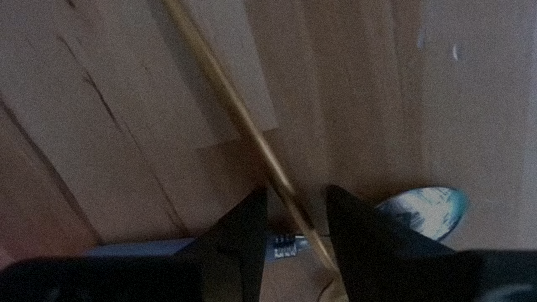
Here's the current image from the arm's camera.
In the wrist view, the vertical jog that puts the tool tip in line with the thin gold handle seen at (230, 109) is 1.5 in up.
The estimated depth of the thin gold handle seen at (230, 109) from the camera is 3.6 in.
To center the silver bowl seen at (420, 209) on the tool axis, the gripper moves 1.8 in to the right and 0.0 in down.
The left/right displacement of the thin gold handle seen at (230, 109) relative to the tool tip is 1.0 in to the left.
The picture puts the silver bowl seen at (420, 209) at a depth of 4.1 in.
